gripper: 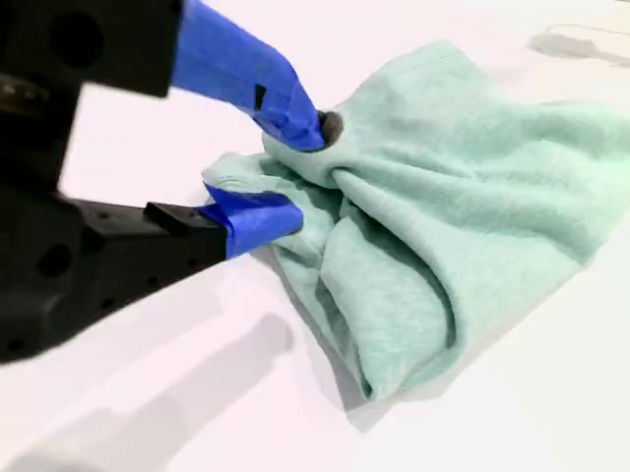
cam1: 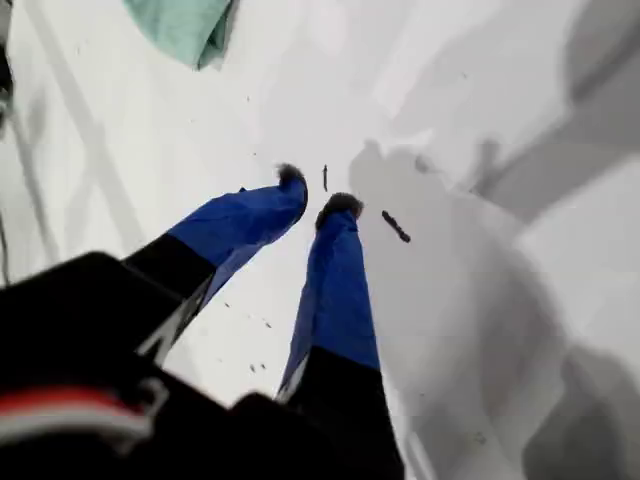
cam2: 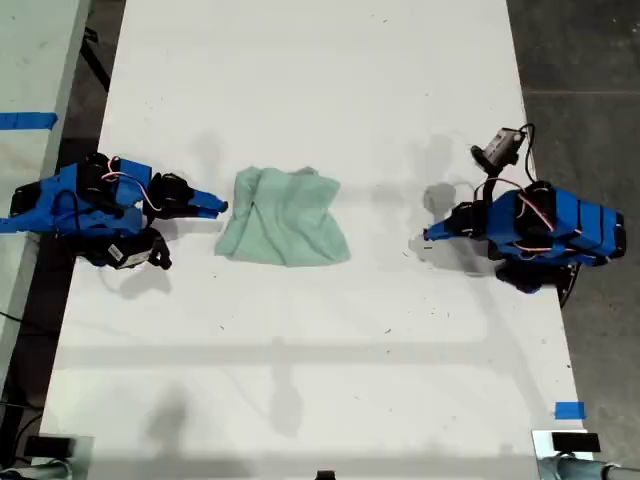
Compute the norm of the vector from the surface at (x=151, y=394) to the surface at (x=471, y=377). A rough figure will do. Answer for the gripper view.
approximately 3 inches
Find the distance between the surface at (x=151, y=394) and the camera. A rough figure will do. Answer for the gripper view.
approximately 5 inches
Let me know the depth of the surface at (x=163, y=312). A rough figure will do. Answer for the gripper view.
approximately 5 inches
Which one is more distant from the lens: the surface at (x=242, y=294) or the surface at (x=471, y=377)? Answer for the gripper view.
the surface at (x=242, y=294)
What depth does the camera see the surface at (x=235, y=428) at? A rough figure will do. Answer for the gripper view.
approximately 4 inches
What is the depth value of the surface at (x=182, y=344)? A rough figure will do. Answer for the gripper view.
approximately 5 inches
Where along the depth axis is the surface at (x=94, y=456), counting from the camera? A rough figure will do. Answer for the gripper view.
approximately 4 inches
